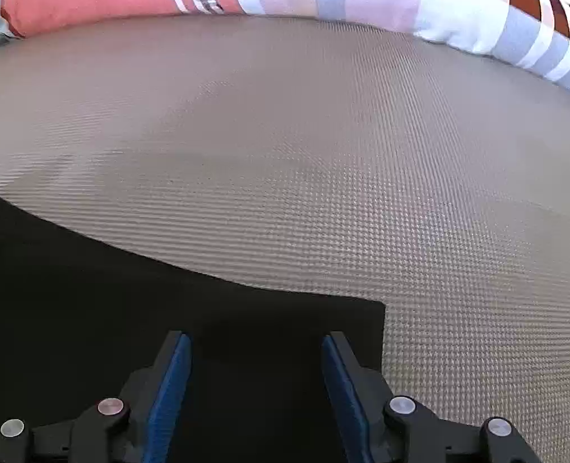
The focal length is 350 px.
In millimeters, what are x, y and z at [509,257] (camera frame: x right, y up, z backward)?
(137, -13, -178)

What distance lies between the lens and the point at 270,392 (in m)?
0.120

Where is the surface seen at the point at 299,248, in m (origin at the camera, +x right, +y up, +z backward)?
(0.007, -0.008, -0.173)

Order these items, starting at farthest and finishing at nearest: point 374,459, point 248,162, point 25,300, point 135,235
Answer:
1. point 248,162
2. point 135,235
3. point 25,300
4. point 374,459

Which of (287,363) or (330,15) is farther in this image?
(330,15)

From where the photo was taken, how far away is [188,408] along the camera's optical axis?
0.375ft

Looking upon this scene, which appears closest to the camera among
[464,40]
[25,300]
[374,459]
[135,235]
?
[374,459]

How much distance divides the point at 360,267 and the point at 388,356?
4.6cm

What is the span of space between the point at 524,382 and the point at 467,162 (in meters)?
0.151

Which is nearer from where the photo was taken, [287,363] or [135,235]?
[287,363]

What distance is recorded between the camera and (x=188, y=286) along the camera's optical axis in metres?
0.144

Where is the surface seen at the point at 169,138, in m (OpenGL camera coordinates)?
(-0.076, 0.063, -0.215)

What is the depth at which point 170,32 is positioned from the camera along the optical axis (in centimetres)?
31.5

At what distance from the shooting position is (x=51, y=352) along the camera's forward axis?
121 mm

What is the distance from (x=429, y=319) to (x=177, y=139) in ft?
0.605

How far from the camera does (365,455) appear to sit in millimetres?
64

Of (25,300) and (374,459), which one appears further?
(25,300)

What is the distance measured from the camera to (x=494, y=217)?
0.194m

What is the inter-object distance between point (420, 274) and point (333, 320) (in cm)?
6.1

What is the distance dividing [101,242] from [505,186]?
0.263m

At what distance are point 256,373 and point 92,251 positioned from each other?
0.105 meters

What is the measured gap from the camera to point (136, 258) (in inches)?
6.25

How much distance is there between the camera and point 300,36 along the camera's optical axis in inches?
12.26
